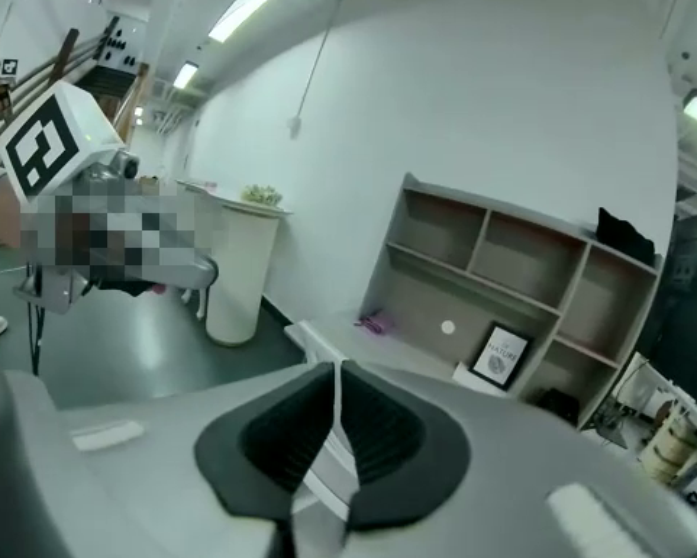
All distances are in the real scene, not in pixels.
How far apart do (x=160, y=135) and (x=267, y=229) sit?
7.945 m

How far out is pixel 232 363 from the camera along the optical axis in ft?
3.282

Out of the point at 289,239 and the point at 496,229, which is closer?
the point at 496,229

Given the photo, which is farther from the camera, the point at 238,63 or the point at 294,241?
the point at 238,63

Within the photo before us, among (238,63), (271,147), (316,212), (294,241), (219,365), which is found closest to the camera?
(219,365)

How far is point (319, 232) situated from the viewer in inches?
46.40

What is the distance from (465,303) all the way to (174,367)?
1264mm

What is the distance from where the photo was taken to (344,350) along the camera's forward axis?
685 millimetres

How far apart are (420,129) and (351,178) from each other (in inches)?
15.93

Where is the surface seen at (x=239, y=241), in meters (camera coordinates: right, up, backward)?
(-0.505, 0.168, -0.935)

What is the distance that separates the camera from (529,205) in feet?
1.962

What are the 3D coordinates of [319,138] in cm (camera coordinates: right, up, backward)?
(-16.9, 83.9, -114.1)

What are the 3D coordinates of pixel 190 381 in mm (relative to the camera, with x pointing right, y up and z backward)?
(-684, -473, -800)

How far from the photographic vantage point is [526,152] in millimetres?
569

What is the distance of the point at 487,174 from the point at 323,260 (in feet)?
2.823

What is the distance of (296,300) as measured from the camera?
133.0 cm

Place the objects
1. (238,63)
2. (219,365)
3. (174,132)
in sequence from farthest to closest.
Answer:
(174,132), (238,63), (219,365)

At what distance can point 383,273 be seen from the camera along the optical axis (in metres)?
0.889

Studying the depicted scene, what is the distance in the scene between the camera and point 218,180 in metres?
2.115

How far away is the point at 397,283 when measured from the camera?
0.916 metres

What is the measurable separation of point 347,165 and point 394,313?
76.5 cm

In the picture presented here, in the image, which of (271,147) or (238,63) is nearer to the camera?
(271,147)

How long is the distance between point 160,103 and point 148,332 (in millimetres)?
5664
